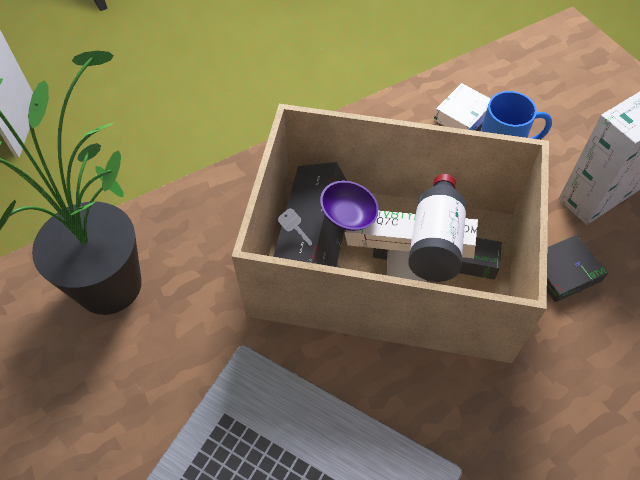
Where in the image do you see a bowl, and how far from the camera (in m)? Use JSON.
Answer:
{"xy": [349, 205], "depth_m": 0.927}

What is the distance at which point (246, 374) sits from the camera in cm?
89.4

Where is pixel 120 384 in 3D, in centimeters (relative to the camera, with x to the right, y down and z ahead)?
(-27.3, 19.8, 90.0)

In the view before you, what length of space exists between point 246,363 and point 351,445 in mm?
180

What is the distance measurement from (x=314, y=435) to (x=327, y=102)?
5.730 ft

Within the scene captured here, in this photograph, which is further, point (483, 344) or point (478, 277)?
point (478, 277)

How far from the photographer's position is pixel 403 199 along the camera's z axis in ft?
3.47

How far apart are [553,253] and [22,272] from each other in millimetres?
798

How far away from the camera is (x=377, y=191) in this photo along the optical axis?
105.9cm

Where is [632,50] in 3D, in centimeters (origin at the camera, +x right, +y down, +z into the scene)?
(121.2, -73.5, 255.2)

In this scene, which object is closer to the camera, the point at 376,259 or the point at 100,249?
the point at 100,249

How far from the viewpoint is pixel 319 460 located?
832 mm

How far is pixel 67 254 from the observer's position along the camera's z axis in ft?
2.85

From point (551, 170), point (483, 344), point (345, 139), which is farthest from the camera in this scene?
point (551, 170)

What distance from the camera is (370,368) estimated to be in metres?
0.91

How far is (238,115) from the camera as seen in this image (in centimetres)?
239.2

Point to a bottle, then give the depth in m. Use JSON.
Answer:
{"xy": [438, 232], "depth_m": 0.799}

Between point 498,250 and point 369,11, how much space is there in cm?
196.9

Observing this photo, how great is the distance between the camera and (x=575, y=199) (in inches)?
40.27
